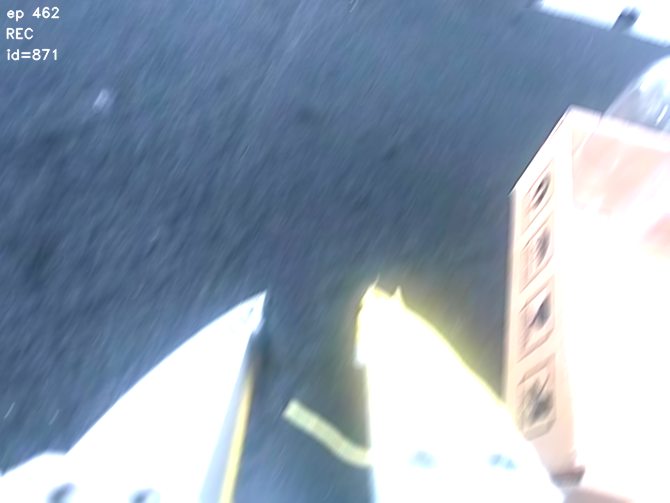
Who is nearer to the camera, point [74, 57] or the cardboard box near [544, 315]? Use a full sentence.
Of point [74, 57] and the cardboard box near [544, 315], the one in front from the camera's view is the cardboard box near [544, 315].
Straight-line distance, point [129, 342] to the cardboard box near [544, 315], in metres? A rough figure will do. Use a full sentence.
The distance separating point [129, 342] and the cardboard box near [544, 315] is roughly 0.14m.
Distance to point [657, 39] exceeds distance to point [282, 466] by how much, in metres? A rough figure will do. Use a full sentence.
The distance from the camera to point [657, 39] exceeds that to point [282, 466] by 0.17m.
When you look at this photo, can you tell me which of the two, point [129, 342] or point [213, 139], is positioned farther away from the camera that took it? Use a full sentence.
From the camera's viewpoint, the farther of point [129, 342] and point [213, 139] is point [213, 139].
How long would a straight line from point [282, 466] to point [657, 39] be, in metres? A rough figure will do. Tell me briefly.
From point [282, 466] to point [657, 39] it is 0.36m.
